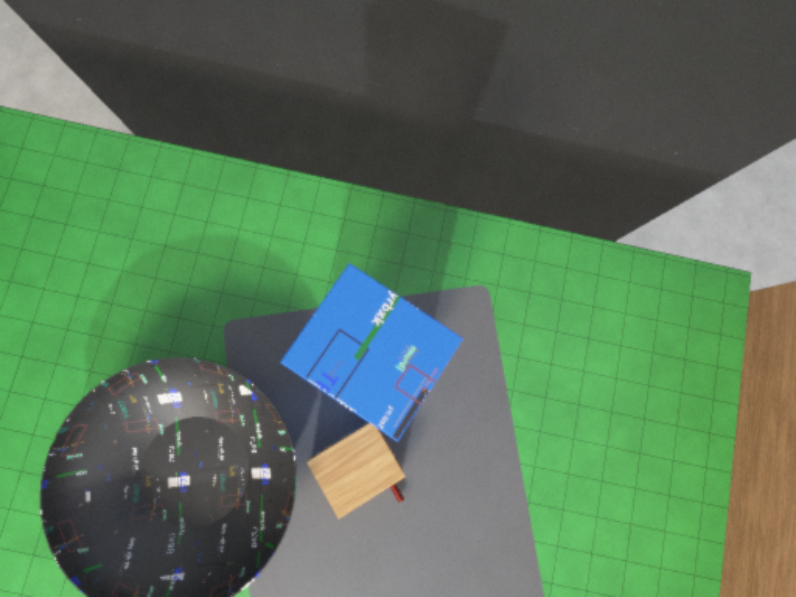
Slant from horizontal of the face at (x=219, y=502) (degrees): 0
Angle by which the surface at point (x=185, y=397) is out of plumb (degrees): 55
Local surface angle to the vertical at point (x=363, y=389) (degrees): 90
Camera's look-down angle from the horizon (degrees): 81
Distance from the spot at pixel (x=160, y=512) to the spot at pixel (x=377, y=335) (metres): 0.384
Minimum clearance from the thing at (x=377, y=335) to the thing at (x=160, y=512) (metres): 0.052
